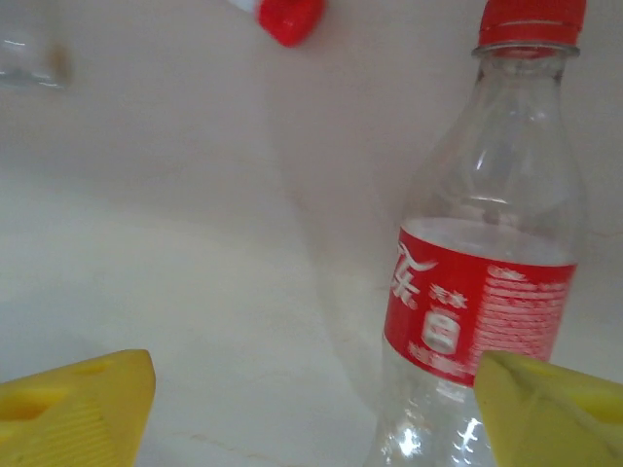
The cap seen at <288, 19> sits 169 mm from the camera.
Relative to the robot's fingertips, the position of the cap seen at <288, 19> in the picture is higher.
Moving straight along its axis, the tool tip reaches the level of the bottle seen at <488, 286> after 31 mm.
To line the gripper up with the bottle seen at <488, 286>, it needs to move 54 mm right.
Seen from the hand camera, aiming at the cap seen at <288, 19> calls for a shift up.
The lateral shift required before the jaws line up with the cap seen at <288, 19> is 12 mm left.
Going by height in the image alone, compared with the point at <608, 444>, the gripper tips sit higher.
